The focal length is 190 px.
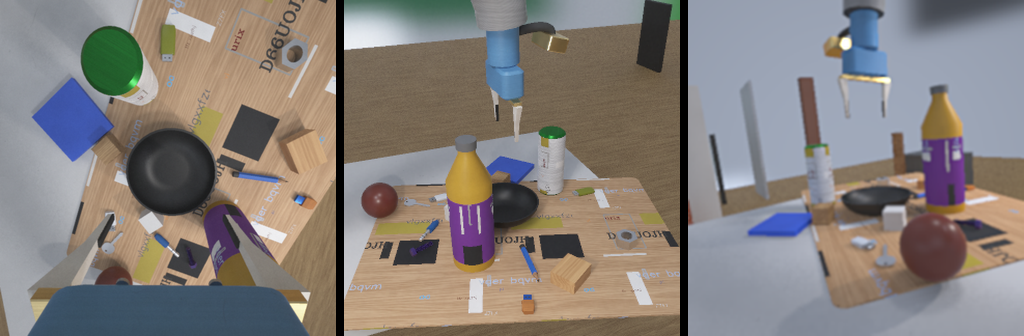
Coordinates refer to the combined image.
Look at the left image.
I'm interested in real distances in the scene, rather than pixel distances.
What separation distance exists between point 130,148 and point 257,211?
0.780 feet

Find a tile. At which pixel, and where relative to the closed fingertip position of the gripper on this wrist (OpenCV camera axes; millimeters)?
(73, 120), offset (-146, -109, 153)

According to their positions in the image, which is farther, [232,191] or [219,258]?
[232,191]

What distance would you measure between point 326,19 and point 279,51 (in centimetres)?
7.4

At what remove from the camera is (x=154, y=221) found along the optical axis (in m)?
0.308

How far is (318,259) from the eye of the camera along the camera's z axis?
1.050 m

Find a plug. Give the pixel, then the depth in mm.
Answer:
[165,244], 338 mm

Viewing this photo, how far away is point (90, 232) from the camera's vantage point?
0.354 meters

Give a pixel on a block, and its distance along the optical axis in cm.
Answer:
[151,220], 30.8 cm

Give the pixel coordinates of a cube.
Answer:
(108, 148)

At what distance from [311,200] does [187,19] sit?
0.328m

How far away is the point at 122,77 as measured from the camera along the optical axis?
6.31 inches

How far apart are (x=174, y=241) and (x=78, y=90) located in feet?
0.960

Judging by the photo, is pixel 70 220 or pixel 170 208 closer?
pixel 170 208

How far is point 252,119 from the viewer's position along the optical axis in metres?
0.290

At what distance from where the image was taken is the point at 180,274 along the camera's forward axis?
365 mm

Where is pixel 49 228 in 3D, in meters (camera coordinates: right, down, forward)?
(-0.220, 0.113, 0.359)

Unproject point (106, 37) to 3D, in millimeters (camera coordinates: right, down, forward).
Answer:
(-49, -104, 154)

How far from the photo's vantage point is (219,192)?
1.055 feet

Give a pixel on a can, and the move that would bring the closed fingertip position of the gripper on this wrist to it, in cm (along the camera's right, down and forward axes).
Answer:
(118, 66), offset (-4.1, -11.9, 1.6)

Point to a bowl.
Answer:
[171, 171]

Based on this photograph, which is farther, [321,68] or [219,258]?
[321,68]

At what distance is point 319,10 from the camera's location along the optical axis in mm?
253
